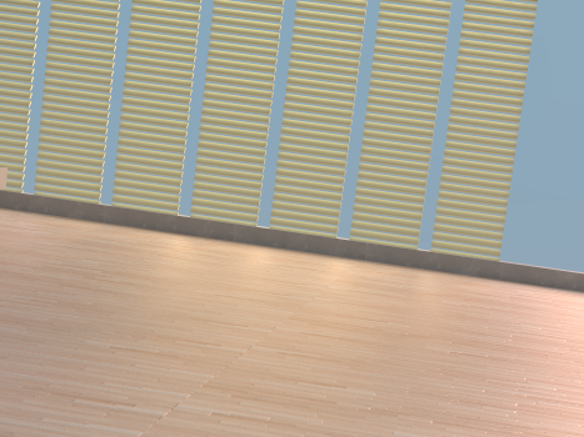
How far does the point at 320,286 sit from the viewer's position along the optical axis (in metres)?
6.88

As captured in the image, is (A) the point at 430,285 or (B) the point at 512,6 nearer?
(A) the point at 430,285

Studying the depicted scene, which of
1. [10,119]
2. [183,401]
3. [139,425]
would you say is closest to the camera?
[139,425]

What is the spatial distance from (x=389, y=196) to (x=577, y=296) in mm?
1638

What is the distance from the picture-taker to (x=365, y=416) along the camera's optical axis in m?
3.82

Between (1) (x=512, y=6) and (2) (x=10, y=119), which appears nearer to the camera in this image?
(1) (x=512, y=6)

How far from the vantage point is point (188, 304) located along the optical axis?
568 centimetres

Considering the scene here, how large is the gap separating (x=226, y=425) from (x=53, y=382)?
0.67 meters

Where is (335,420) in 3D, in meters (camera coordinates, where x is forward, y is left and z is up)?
(3.73, -0.15, -0.68)

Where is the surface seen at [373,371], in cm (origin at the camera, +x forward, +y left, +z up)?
(457, -34, -64)

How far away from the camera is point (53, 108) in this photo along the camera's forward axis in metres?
9.03

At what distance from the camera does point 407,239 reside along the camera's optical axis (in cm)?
858

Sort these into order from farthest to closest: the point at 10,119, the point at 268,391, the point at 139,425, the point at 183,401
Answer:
the point at 10,119, the point at 268,391, the point at 183,401, the point at 139,425

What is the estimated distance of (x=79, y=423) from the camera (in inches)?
132

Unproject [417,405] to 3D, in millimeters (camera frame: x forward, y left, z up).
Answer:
(4067, -463, -694)

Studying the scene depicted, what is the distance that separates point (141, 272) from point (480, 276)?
3.01m

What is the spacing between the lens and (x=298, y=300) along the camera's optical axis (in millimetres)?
6225

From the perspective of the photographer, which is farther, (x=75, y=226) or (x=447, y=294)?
(x=75, y=226)

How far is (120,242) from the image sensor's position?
25.7ft

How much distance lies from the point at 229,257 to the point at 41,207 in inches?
81.3

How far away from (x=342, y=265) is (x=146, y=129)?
198 centimetres

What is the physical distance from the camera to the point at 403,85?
28.0 feet

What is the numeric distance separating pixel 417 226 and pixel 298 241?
936mm
